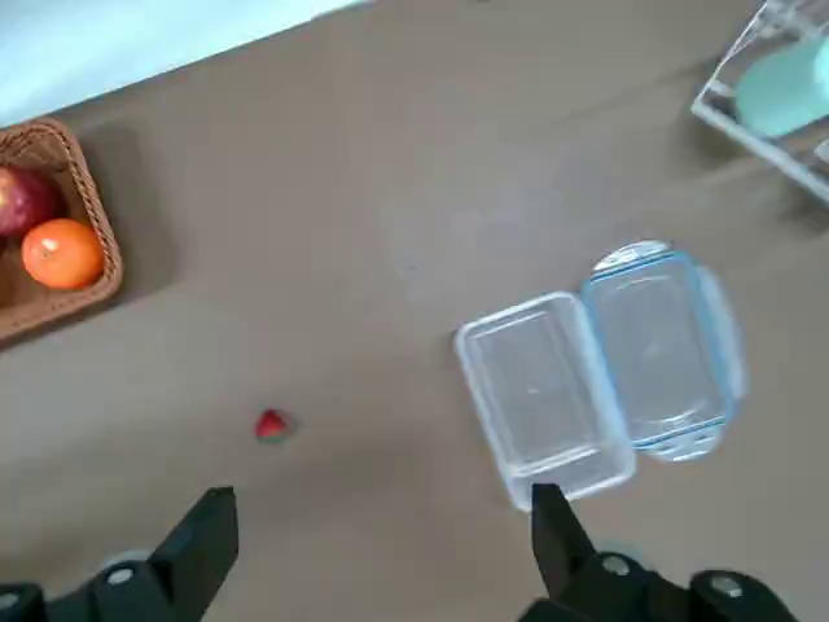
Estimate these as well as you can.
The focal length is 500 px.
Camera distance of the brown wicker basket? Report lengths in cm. Close to 53.0 cm.
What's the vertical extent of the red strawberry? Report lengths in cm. It's 1.7 cm tall.
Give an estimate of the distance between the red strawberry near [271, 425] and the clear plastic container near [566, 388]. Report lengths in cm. It comes to 33.0 cm.
